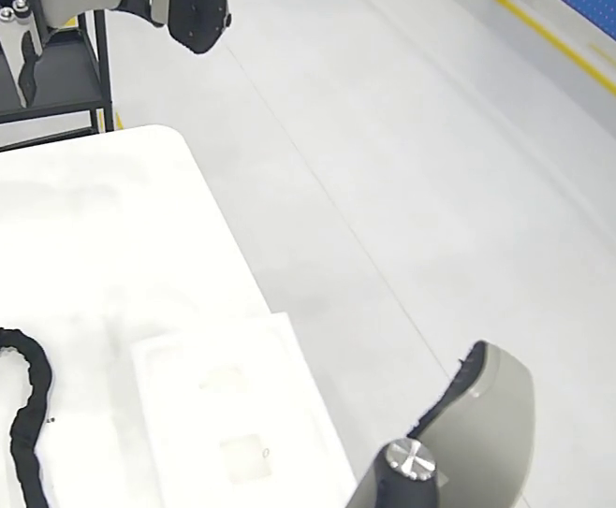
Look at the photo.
Operator: Which has the lower depth value, pixel <396, 407> or pixel <497, 266>?
Robot: Closer: pixel <396, 407>
Operator: Give me the depth of pixel <601, 224>. [meters]
Robot: Roughly 1.99 m.
Operator: closer to camera: pixel <602, 299> or pixel <3, 57>?
Robot: Pixel <3, 57> is closest.
Operator: How far does pixel <535, 216> lie from the point of view of this shot (meters)?
Robot: 1.91 m.
Operator: Compute the depth of pixel <244, 18> in camera coordinates. [meters]
Robot: 2.33 m.
Operator: Not the pixel distance, the real one: how far is pixel <396, 407> from pixel <601, 224> (meters)?
Robot: My estimate is 1.23 m.
Operator: What's the as-the-crow-flies distance from pixel <244, 18> to pixel <535, 216> (meters)?
Robot: My estimate is 1.59 m.
Operator: Estimate the distance that separates pixel <497, 266> and pixel <3, 57>. [meters]
Robot: Roughly 1.67 m.
